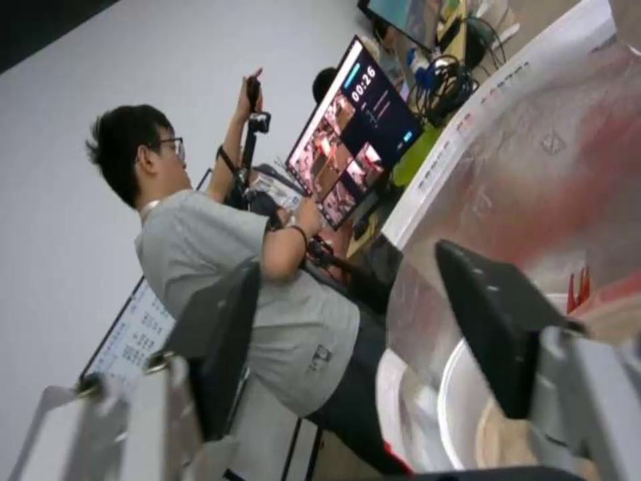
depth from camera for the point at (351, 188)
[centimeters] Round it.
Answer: 138 centimeters
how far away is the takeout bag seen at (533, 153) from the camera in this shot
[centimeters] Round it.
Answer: 36 centimeters
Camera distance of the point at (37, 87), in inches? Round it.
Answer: 97 inches
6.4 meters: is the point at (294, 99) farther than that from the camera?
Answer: no
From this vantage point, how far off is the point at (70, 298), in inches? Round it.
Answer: 85 inches
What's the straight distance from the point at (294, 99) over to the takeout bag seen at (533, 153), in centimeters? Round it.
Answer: 344 centimeters
